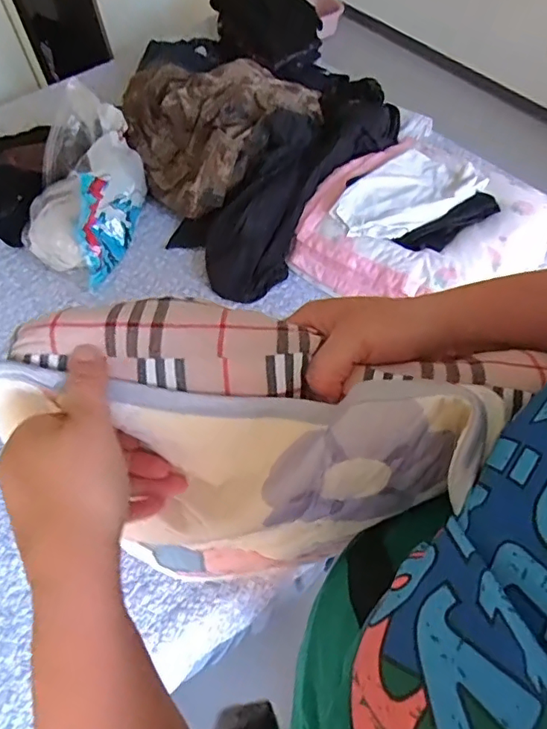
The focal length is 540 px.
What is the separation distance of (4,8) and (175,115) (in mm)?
1060

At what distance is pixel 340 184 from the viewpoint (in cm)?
125.8

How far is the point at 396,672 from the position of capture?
20.1 centimetres

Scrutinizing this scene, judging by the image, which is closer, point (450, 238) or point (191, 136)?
point (450, 238)

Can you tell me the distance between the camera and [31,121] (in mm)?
1817

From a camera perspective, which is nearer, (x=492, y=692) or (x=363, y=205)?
(x=492, y=692)

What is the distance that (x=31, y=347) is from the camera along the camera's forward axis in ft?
1.11

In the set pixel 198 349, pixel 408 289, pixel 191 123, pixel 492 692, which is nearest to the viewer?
pixel 492 692

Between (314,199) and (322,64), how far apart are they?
0.91 m

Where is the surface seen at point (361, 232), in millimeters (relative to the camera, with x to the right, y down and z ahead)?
(191, -286, 1179)

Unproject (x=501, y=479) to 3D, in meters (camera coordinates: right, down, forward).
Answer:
(0.104, 0.053, 0.248)

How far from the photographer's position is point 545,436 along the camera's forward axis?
0.25 metres

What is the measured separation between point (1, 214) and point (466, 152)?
4.095 feet

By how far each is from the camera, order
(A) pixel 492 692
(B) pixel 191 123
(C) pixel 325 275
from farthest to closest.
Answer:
(B) pixel 191 123 → (C) pixel 325 275 → (A) pixel 492 692

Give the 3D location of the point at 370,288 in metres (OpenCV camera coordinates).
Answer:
(0.212, -0.166, 1.180)

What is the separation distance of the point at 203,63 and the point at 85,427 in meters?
1.83

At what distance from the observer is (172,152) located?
1498 millimetres

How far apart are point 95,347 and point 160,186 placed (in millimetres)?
1299

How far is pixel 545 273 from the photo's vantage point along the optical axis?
371 millimetres

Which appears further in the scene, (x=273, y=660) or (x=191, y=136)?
(x=191, y=136)

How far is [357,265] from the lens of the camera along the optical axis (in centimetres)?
116.8

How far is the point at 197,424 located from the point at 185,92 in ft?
4.68

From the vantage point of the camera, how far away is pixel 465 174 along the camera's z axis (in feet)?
4.19
